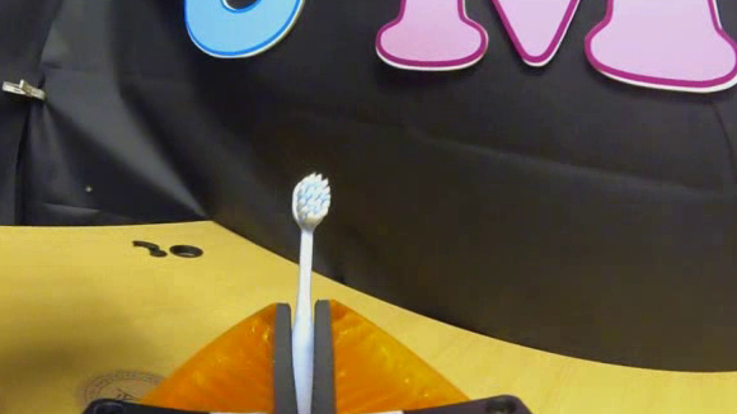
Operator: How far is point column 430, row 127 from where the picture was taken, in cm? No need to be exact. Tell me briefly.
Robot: The camera sees point column 430, row 127 at a depth of 39 centimetres.
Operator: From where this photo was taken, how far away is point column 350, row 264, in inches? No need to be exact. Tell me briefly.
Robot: Relative to the camera, point column 350, row 264 sits at a depth of 22 inches.
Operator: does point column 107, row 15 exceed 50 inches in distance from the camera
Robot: no
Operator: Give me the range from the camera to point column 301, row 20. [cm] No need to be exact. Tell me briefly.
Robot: Relative to the camera, point column 301, row 20 sits at a depth of 44 centimetres.
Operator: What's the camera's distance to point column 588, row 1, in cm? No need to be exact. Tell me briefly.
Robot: From the lens, point column 588, row 1 is about 27 centimetres away.
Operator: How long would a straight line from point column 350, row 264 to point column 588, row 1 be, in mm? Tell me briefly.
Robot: Point column 350, row 264 and point column 588, row 1 are 450 millimetres apart.
